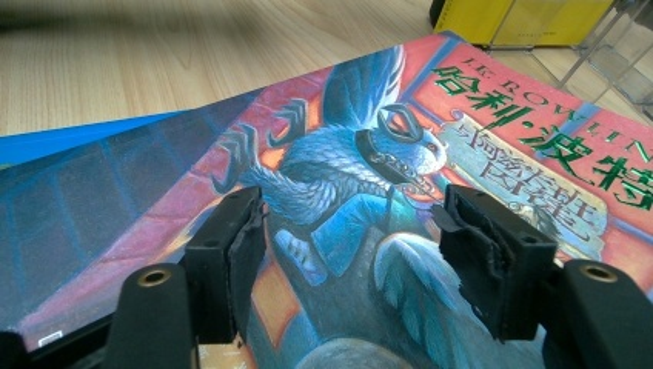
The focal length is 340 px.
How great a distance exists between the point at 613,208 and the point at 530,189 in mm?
30

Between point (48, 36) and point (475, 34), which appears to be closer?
point (48, 36)

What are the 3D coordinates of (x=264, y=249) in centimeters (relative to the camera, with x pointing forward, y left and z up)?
(10.7, 2.0, -2.1)

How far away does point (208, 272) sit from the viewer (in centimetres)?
6.5

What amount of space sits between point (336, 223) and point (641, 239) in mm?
109

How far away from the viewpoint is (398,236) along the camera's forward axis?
117 mm

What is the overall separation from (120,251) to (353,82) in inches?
4.85

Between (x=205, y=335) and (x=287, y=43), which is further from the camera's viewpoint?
(x=287, y=43)

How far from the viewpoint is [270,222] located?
115mm

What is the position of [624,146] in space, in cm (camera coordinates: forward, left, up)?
(14.4, -13.0, 1.6)

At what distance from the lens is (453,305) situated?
0.340ft

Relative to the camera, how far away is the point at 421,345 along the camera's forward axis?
0.10 meters

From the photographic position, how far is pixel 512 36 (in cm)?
29.0

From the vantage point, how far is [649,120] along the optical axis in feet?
0.86

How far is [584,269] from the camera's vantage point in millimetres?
62

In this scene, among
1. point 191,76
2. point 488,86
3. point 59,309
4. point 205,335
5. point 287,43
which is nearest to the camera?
point 205,335

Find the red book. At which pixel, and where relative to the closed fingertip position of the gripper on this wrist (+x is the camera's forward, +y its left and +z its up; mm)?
[385, 191], offset (16, -14, 4)

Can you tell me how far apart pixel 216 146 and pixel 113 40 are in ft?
0.60
